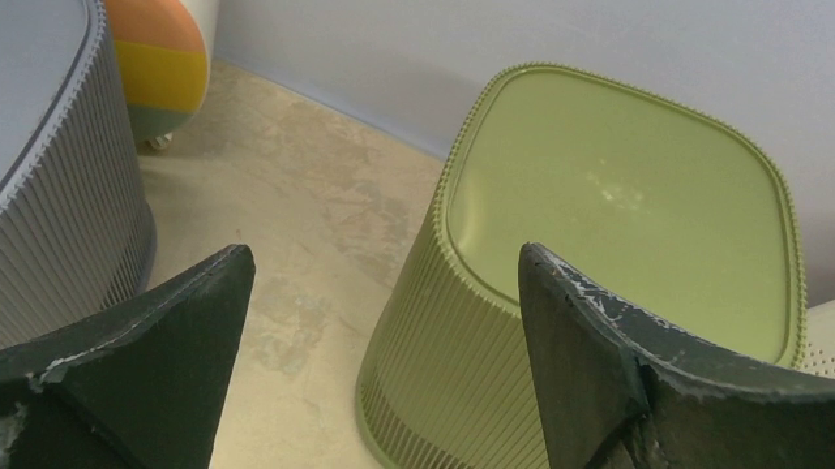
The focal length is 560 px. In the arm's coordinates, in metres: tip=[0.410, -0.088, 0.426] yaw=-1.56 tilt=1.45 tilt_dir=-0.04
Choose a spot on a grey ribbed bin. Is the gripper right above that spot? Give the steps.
Grey ribbed bin: at (7, 227)
Spot straight below the gripper: (297, 357)
Error right in the picture ≈ -0.123 m
Error up in the picture ≈ 0.041 m
Picture right, in the arm's axes = (cos(yaw), sin(yaw)) = (cos(-1.56), sin(-1.56)) = (0.011, -1.000)
Picture up, in the arm's axes = (-sin(yaw), cos(yaw)) = (1.000, 0.011)
Move = error right × picture right + error up × picture up = -0.123 × (0.011, -1.000) + 0.041 × (1.000, 0.011) = (0.040, 0.123) m
Goal = tip + move = (0.410, -0.088) + (0.040, 0.123) = (0.450, 0.035) m
Length of the move = √(0.040² + 0.123²) = 0.129 m
Lined up (within 0.02 m)? 0.129 ≥ 0.02, so no
